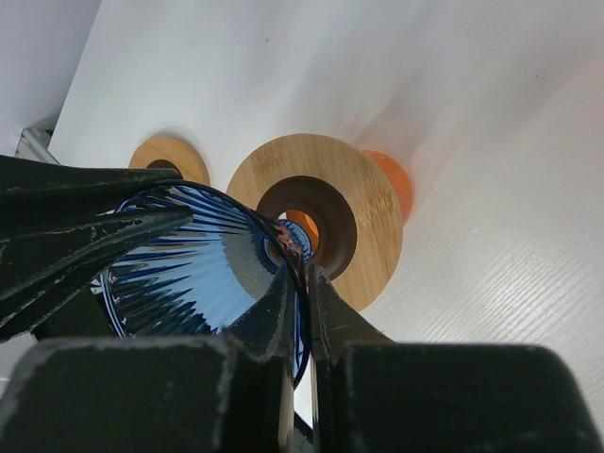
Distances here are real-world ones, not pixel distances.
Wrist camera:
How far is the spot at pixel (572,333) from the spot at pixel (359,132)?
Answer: 251 mm
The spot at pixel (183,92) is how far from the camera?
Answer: 413 mm
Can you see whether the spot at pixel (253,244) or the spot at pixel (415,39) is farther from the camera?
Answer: the spot at pixel (415,39)
